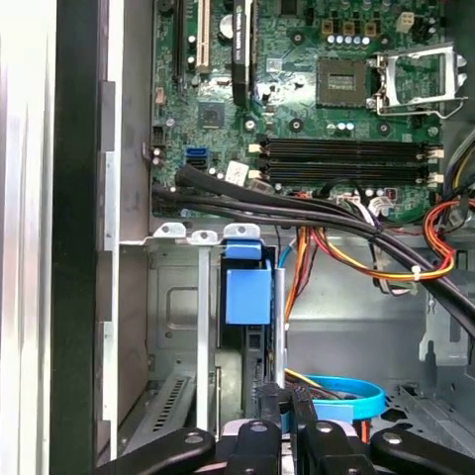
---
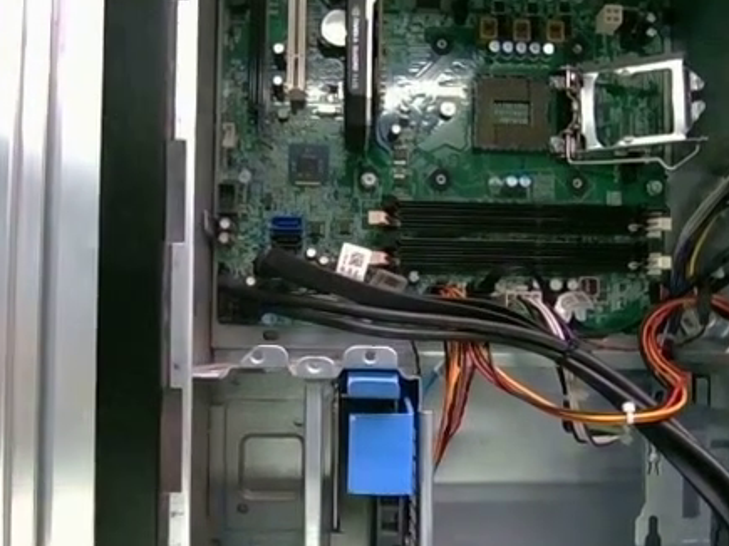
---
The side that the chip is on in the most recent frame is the right.
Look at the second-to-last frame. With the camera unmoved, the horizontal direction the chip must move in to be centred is left.
